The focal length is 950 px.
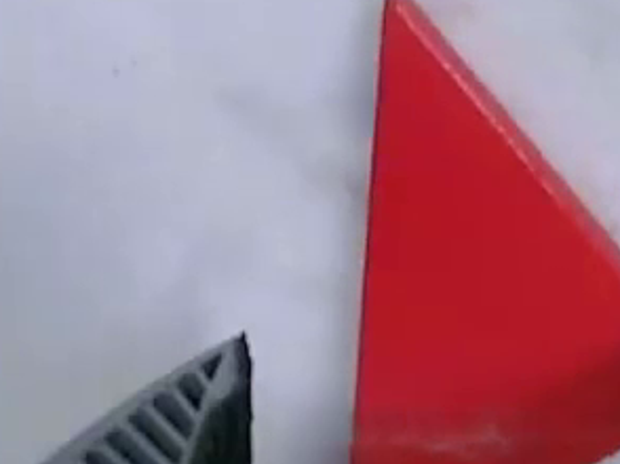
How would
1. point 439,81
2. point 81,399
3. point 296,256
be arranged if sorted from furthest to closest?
point 81,399, point 296,256, point 439,81

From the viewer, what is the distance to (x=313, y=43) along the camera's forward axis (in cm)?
14.5

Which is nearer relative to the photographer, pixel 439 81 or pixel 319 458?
pixel 439 81

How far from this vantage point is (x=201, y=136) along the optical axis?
156 mm

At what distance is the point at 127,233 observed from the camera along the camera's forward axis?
0.17 metres

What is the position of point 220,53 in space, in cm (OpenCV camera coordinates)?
(-1.4, -2.8, 15.0)

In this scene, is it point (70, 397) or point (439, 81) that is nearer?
point (439, 81)

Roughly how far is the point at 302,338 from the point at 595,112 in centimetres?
6.1

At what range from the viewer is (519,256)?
0.431ft

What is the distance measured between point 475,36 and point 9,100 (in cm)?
8.2

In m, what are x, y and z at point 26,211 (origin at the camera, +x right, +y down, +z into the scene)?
(-0.051, -0.004, 0.172)

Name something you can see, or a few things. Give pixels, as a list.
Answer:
- red triangle (486,313)

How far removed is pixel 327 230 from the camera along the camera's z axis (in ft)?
0.51

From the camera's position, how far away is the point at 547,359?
5.28 inches

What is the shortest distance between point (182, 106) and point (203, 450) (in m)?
0.07

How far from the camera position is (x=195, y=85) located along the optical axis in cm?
15.4

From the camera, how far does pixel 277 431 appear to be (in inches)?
6.68

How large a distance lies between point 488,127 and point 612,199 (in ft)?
0.08
